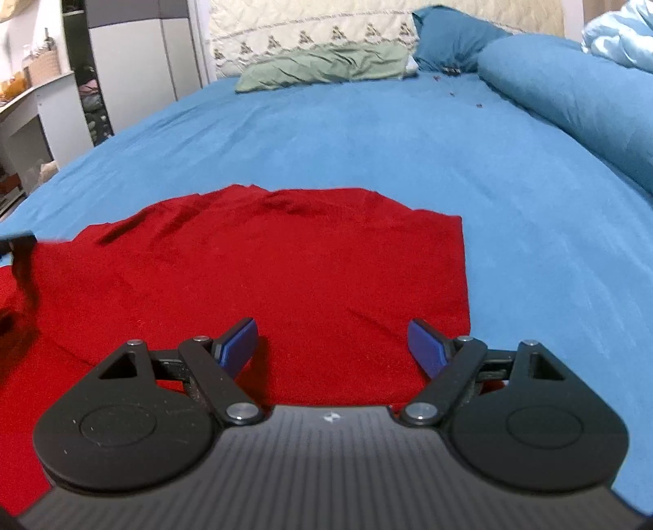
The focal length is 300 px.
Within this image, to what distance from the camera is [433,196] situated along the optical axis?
0.247 metres

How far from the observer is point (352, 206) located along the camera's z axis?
0.773 ft

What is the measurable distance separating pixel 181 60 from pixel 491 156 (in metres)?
1.660

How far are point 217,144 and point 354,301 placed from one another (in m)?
0.385

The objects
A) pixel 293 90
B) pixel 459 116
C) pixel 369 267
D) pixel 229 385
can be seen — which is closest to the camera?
pixel 229 385

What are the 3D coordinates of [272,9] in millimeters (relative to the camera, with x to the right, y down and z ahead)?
(-270, -1169, 1033)

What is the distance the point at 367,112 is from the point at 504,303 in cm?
45.3

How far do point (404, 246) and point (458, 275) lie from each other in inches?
1.50

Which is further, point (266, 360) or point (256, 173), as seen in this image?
point (256, 173)

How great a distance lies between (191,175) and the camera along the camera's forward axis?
1.100 ft

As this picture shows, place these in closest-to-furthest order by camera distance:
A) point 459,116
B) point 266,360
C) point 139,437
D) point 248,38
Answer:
point 139,437 → point 266,360 → point 459,116 → point 248,38

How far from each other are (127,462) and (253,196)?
9.83 inches

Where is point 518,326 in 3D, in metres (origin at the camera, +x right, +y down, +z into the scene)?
(0.100, 0.035, 0.138)

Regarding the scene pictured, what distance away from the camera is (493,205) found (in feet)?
0.762

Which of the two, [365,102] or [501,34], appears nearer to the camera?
[365,102]

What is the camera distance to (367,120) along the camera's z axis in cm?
45.8

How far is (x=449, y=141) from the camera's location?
36.2 centimetres

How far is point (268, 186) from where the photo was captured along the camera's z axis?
0.932 ft

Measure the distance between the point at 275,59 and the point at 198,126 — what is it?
1.919 ft

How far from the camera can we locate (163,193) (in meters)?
0.304

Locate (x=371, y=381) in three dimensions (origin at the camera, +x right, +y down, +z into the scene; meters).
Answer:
(0.017, 0.051, 0.121)

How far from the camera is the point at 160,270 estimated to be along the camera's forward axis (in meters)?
0.182

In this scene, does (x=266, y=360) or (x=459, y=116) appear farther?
(x=459, y=116)
